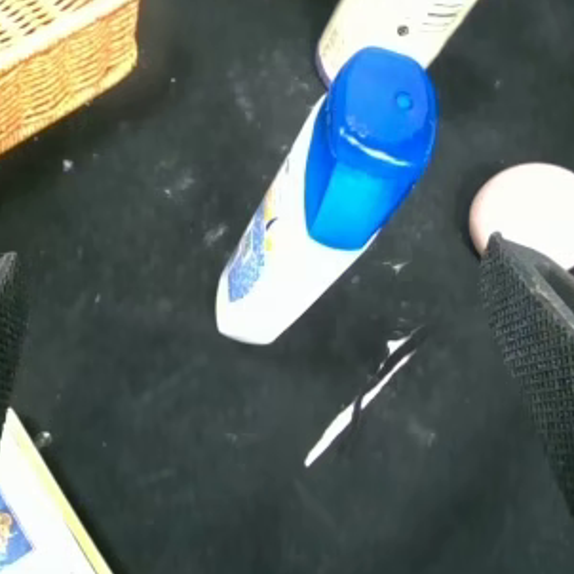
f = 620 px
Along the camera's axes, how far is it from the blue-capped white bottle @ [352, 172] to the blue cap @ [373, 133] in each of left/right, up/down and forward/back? Right: 0.5cm, then up: 1.0cm, then back: 0.4cm
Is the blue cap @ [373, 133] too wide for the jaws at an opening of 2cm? Yes
